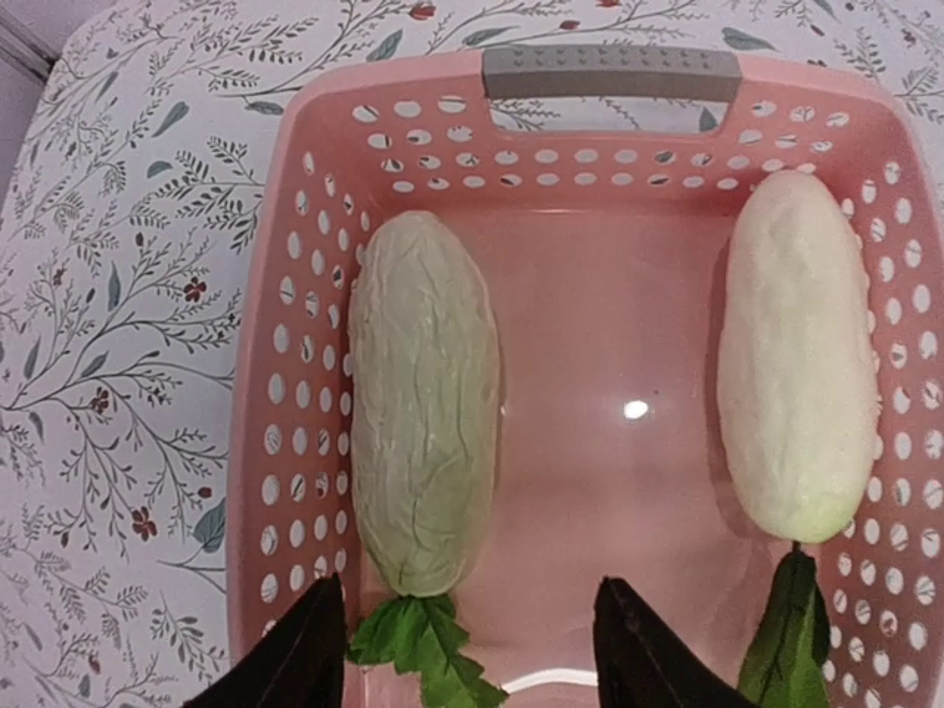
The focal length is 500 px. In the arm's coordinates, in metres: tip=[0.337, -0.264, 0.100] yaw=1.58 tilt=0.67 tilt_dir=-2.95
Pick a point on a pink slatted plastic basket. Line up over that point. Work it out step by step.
Pink slatted plastic basket: pixel (595, 232)
Spot straight below the gripper: (504, 532)
Offset right in the image ≈ 0.040 m
Offset up in the image ≈ 0.120 m
Image right, in the arm's axes = (cos(yaw), sin(yaw)) = (cos(1.58), sin(1.58)) = (-0.009, 1.000)
Image up, in the arm's axes = (-sin(yaw), cos(yaw)) = (-1.000, -0.009)
Move = offset right × image right + offset up × image up = 0.040 × (-0.009, 1.000) + 0.120 × (-1.000, -0.009) = (-0.120, 0.039) m
Target = tip + move = (0.337, -0.264) + (-0.120, 0.039) = (0.217, -0.225) m
Length of the move = √((-0.120)² + 0.039²) = 0.126 m
Lined up to begin with (within 0.02 m)? 0.126 ≥ 0.02, so no
